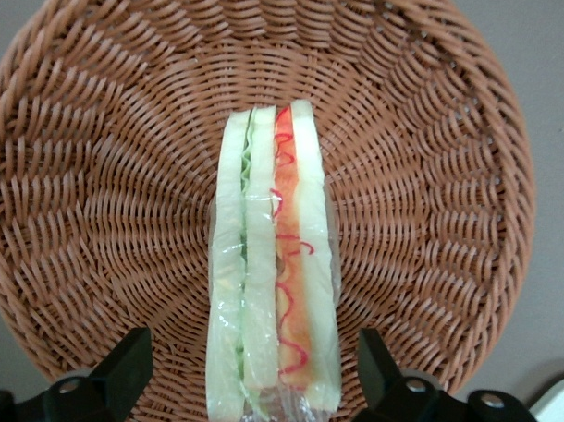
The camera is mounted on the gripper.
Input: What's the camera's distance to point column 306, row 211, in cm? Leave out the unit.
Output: 15
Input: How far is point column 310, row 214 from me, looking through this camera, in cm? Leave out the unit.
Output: 15
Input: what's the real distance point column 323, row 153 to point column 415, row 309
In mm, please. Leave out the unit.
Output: 115
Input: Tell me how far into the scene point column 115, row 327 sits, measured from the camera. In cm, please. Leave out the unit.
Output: 23
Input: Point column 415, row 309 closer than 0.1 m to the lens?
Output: No.
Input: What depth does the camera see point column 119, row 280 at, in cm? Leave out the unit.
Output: 24
